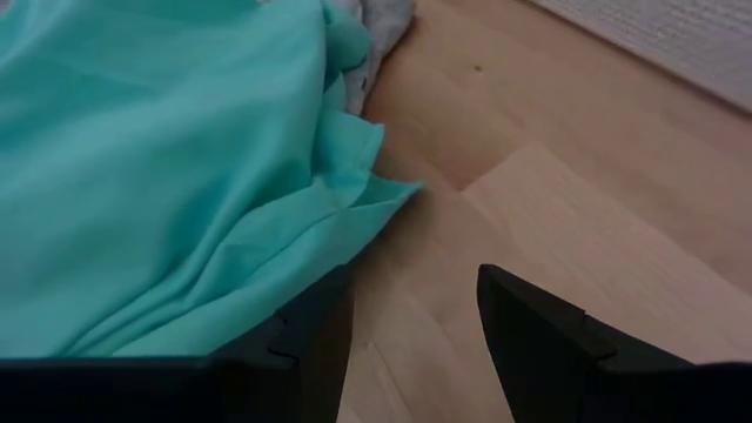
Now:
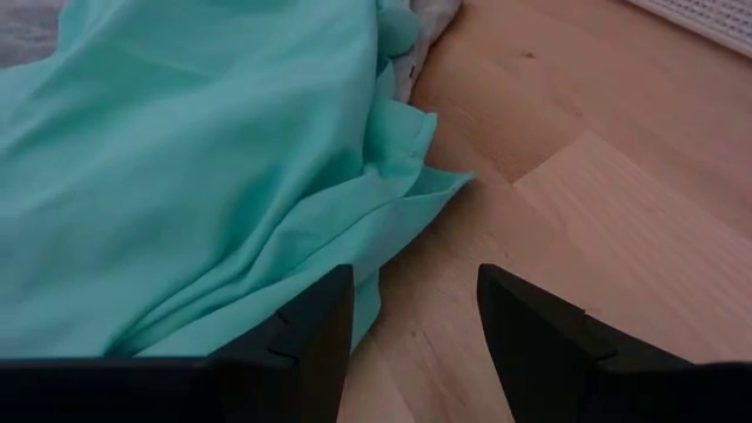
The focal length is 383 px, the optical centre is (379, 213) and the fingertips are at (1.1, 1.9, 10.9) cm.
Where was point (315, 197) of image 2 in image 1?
[262, 209]
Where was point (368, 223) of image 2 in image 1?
[314, 235]
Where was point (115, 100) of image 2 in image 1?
[52, 112]
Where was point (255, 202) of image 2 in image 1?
[199, 215]
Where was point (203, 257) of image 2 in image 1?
[146, 273]
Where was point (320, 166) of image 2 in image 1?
[266, 177]
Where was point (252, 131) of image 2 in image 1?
[196, 142]
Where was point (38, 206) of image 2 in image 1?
out of view
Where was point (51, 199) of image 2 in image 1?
out of view
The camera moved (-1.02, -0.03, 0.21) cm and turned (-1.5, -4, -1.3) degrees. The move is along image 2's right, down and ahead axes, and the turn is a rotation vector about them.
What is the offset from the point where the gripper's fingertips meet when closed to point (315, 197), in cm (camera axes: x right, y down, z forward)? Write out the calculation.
In image 1: (262, 209)
Lens distortion: small
With the camera's turn undone = (262, 209) rotated by (1.5, 4, 1.3) degrees = (291, 197)
Shift in x = 291 - 315 = -24 px
Pixels from centre = 291 - 379 = -88 px
Depth = (focal length * move right - pixels from centre * move ahead) / shift = (383 * (-1.02) - (-88) * 0.21) / (-24) = (-390.66 - (-18.48)) / (-24) = -372.18 / (-24) = 15.5 cm
Right of the camera = (x - centre x) * depth / focal length = (315 - 379) * 15.5 / 383 = -2.6 cm
Down from the camera = (y - centre y) * depth / focal length = (197 - 213) * 15.5 / 383 = -0.6 cm
From the fingertips = (right, down, depth) - fingertips = (-2.6, -0.6, 15.5) - (1.1, 1.9, 10.9) = (-3.7, -2.5, 4.6) cm
Between the fingers? no
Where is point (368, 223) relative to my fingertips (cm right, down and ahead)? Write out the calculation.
In image 1: (314, 235)
Lens distortion: small
With the camera's turn undone = (314, 235) rotated by (1.5, 4, 1.3) degrees = (341, 224)
Shift in x = 341 - 368 = -27 px
Pixels from centre = 341 - 379 = -38 px
Depth = (focal length * move right - pixels from centre * move ahead) / shift = (383 * (-1.02) - (-38) * 0.21) / (-27) = (-390.66 - (-7.98)) / (-27) = -382.68 / (-27) = 14.2 cm
Right of the camera = (x - centre x) * depth / focal length = (368 - 379) * 14.2 / 383 = -0.4 cm
Down from the camera = (y - centre y) * depth / focal length = (223 - 213) * 14.2 / 383 = 0.4 cm
From the fingertips = (right, down, depth) - fingertips = (-0.4, 0.4, 14.2) - (1.1, 1.9, 10.9) = (-1.5, -1.5, 3.3) cm
Between the fingers? no
